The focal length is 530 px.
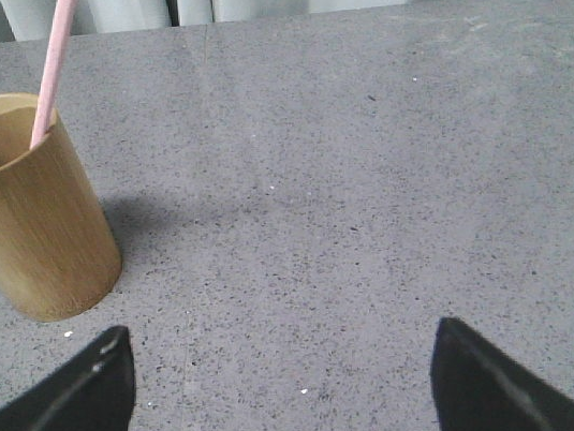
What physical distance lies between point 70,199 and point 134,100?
258 mm

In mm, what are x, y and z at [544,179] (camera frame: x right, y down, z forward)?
(204, -28, 423)

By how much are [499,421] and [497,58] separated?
0.537m

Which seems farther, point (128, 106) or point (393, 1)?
point (393, 1)

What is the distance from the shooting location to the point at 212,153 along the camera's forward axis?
473 mm

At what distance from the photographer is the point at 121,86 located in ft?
1.838

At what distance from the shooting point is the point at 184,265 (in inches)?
15.14

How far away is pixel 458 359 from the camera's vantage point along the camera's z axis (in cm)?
10.0

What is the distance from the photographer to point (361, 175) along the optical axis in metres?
0.440

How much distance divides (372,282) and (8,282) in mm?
233

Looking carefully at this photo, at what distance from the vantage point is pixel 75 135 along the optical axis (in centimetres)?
50.3

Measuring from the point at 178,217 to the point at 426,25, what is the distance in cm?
37.9

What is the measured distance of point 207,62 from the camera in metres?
0.582

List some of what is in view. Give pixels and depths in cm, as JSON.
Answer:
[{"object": "chopstick", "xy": [53, 53], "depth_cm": 25.4}]

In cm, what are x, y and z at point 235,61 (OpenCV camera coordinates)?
(-5.7, -16.9, 58.0)

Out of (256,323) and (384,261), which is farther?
(384,261)

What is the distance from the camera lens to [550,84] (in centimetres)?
51.3

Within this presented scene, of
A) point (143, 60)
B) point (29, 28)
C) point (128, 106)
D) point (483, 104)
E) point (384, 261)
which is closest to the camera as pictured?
point (384, 261)
